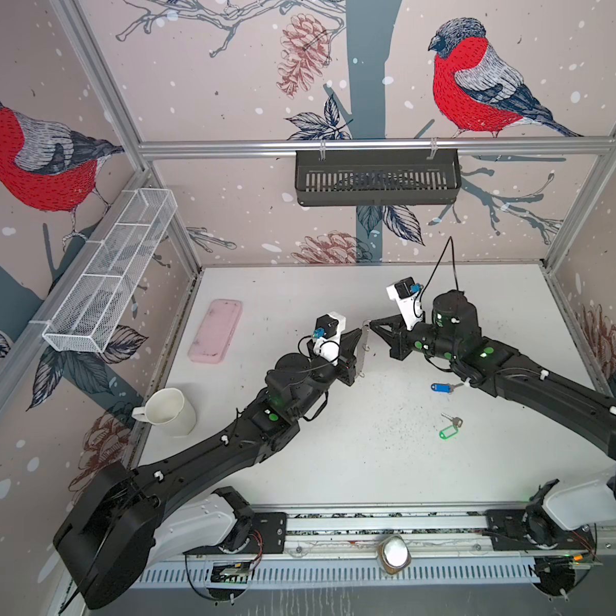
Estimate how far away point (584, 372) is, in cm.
98.6
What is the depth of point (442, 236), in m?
1.22
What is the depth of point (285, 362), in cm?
59.7
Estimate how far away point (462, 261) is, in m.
1.30
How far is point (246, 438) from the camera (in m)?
0.56
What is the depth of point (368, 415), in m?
0.91
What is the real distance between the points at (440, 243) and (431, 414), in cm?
58.1
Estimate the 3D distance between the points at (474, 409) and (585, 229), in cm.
65.6
